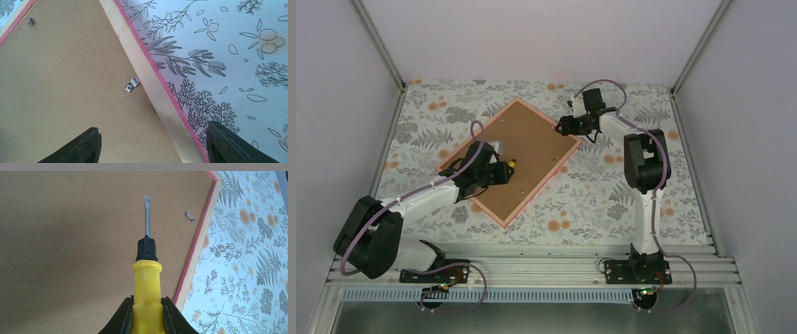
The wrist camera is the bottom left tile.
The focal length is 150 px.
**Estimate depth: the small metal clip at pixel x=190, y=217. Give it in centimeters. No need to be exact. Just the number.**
25

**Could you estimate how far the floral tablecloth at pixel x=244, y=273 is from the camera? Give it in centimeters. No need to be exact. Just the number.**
31

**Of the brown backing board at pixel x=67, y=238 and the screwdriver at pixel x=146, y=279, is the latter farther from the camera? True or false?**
false

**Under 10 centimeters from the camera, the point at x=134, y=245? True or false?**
false

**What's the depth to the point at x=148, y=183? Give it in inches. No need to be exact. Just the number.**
9

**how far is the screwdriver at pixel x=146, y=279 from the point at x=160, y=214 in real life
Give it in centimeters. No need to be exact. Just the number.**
16

